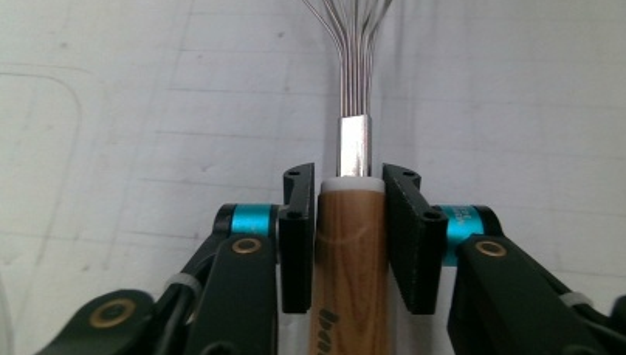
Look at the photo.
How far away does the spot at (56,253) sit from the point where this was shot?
roughly 117 mm

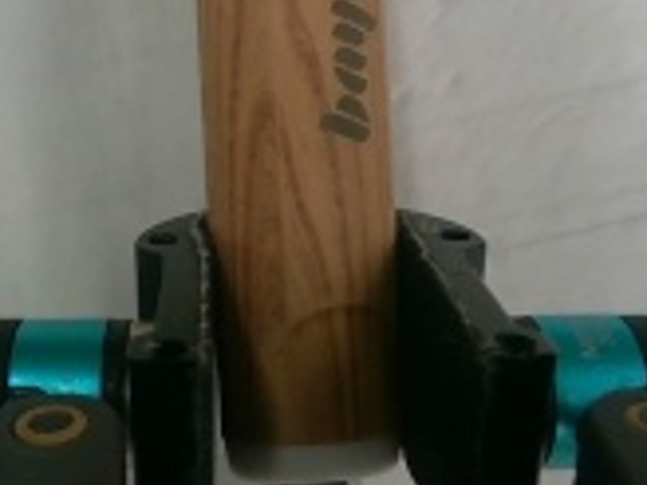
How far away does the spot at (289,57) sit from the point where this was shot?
roughly 81 mm

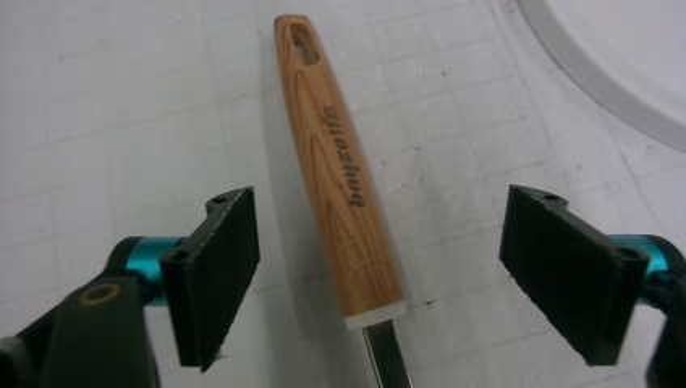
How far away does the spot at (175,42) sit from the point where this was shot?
roughly 151 mm

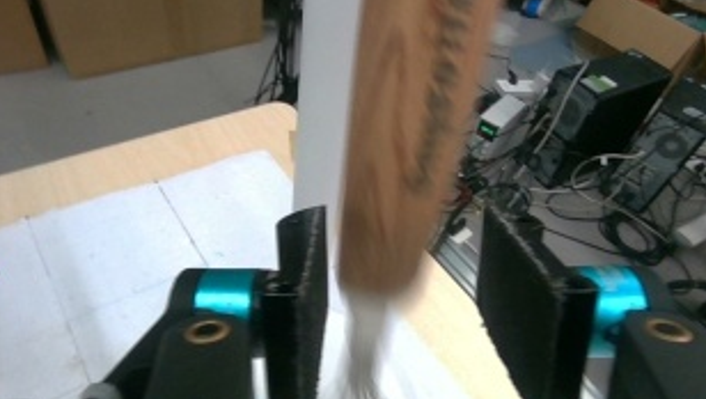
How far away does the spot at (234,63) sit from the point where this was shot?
roughly 1879 mm

